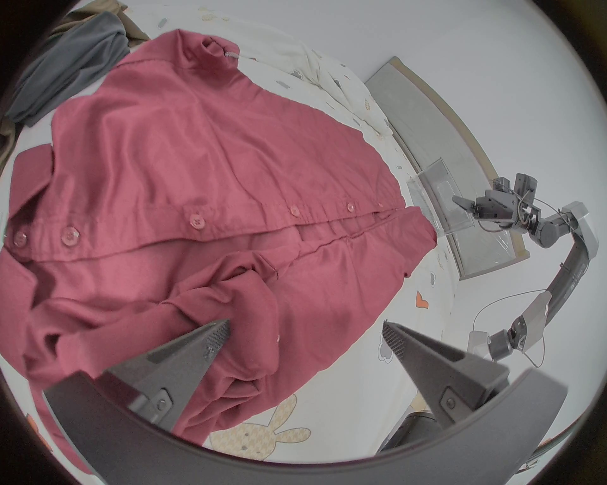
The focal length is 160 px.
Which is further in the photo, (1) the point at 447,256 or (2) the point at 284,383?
(1) the point at 447,256

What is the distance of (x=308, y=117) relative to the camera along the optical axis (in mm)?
254

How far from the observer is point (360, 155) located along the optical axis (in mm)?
312

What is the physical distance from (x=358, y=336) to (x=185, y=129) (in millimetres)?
241

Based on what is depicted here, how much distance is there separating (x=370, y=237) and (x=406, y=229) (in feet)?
0.452

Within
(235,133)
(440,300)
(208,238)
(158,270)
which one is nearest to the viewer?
(158,270)

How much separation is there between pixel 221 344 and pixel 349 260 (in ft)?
0.418

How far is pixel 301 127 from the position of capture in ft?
0.761

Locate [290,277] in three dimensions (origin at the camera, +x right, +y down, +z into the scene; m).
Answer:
(-0.011, 0.028, 0.131)

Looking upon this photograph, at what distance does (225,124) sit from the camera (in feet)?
0.458

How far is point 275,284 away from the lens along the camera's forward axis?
0.121 m

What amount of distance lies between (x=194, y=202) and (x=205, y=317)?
0.258ft

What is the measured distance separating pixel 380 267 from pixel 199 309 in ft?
0.589

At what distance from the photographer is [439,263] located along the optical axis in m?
0.441

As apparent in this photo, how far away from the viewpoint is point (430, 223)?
32.1cm

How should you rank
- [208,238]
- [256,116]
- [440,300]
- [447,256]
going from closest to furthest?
[208,238], [256,116], [440,300], [447,256]

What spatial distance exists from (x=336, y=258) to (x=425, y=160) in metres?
1.034

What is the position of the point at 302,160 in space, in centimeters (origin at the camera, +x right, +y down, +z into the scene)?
(-0.2, -10.0, 18.5)

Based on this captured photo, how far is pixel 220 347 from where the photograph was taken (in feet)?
0.254

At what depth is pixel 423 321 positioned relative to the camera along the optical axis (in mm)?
258

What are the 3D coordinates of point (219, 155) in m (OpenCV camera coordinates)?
(-0.069, -0.072, 0.116)

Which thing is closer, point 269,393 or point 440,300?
point 269,393

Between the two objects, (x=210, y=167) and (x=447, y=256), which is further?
(x=447, y=256)
